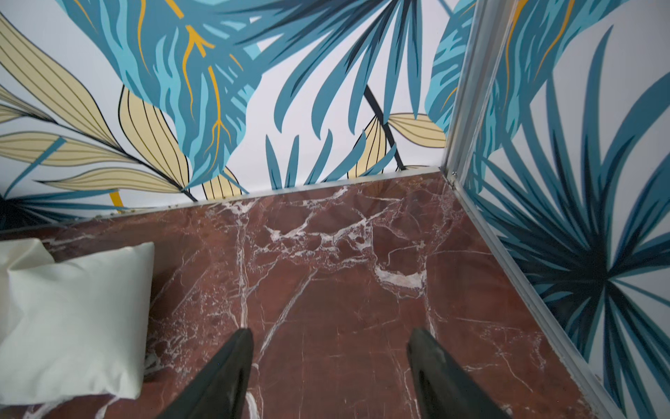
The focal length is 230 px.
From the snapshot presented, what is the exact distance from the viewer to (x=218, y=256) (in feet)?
1.207

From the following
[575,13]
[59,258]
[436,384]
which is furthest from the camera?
[59,258]

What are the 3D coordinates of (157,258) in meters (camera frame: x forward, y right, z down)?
(0.380, -0.277, 0.080)

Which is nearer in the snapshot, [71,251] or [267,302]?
[267,302]

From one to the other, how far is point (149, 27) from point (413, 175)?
18.18 inches

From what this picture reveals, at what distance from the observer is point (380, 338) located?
0.262 m

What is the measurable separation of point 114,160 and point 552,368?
67.9 cm

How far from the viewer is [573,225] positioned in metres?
0.259

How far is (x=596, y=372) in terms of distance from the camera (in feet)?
0.840

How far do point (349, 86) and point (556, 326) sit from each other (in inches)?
15.94

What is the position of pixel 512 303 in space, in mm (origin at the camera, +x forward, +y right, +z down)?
(269, 210, 104)

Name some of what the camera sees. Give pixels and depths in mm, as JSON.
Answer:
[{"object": "soil bag", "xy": [76, 322], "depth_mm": 232}]

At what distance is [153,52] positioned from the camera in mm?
334

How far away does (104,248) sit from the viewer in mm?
411

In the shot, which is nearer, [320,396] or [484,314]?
[320,396]

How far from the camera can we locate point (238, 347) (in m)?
0.083

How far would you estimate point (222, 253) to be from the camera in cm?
37.1

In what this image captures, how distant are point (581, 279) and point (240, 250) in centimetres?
43.1
